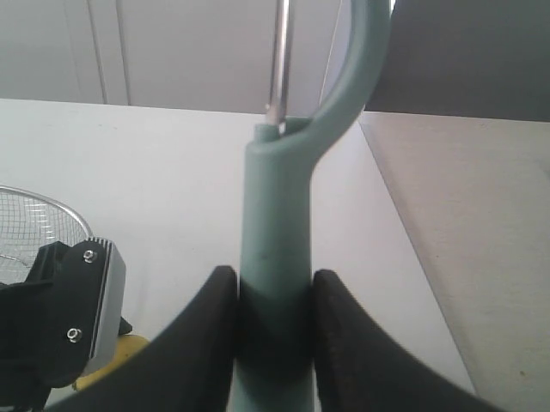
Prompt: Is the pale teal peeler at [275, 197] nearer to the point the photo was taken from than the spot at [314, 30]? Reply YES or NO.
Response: YES

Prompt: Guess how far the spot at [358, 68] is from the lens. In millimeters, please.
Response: Roughly 106 mm from the viewpoint.

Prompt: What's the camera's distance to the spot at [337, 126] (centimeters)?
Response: The spot at [337, 126] sits about 10.6 cm away.

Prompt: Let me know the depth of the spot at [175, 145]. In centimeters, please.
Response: Its depth is about 67.5 cm.

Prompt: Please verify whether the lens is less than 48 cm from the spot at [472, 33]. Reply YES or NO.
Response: NO

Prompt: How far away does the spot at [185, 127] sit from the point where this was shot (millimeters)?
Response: 720 mm or so.

